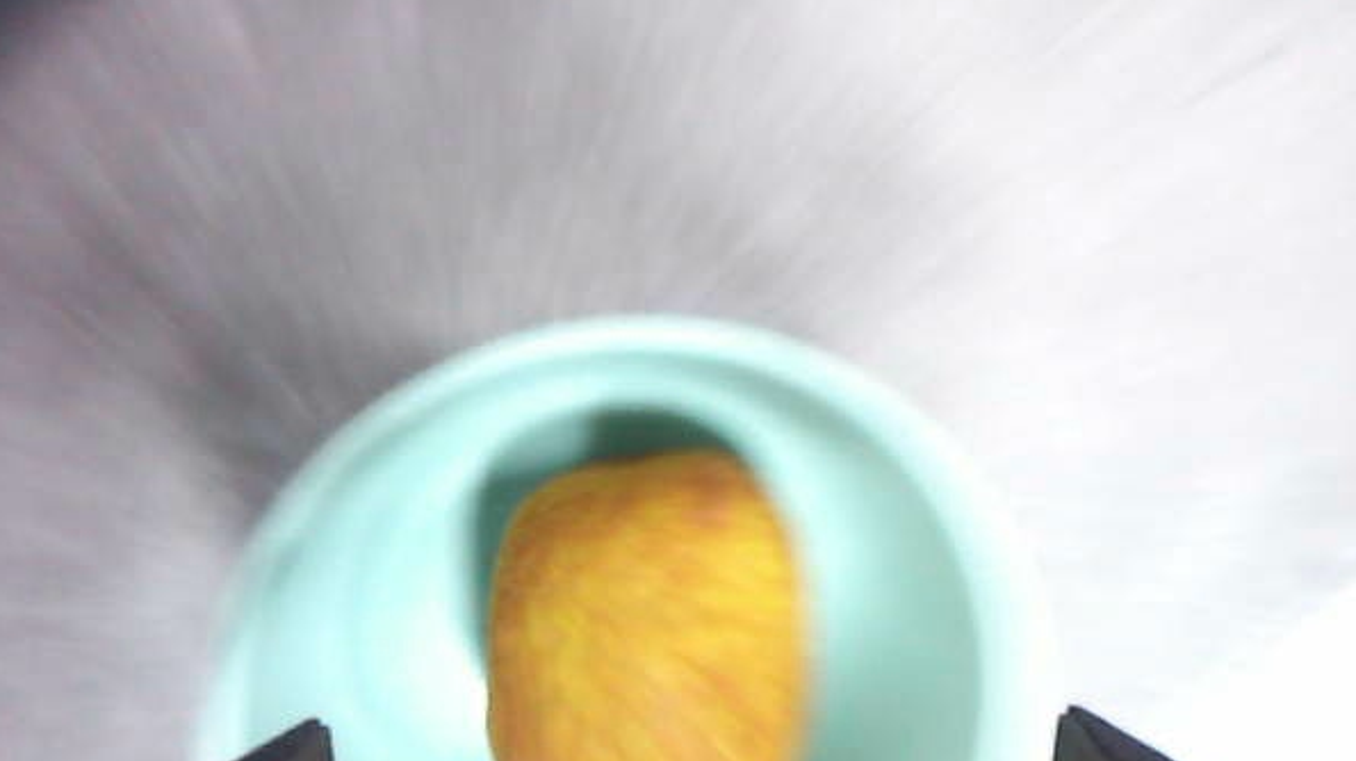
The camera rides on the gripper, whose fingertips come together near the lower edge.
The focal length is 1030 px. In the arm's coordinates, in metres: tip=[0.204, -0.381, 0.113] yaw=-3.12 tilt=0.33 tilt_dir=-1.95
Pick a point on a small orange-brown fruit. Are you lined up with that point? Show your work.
Small orange-brown fruit: at (648, 634)
Spot straight below the gripper: (668, 659)
Offset right in the picture ~ -0.003 m
Offset up in the picture ~ 0.004 m
Picture right, in the arm's axes = (cos(yaw), sin(yaw)) = (cos(-3.12), sin(-3.12)) = (-1.000, -0.022)
Picture up, in the arm's axes = (-sin(yaw), cos(yaw)) = (0.022, -1.000)
Move = offset right * picture right + offset up * picture up = -0.003 * (-1.000, -0.022) + 0.004 * (0.022, -1.000) = (0.003, -0.004) m
New position = tip + move = (0.204, -0.381) + (0.003, -0.004) = (0.207, -0.385) m
Distance to move = sqrt(0.003**2 + (-0.004)**2) = 0.005 m
Lined up (within 0.02 m)? 0.005 < 0.02, so yes
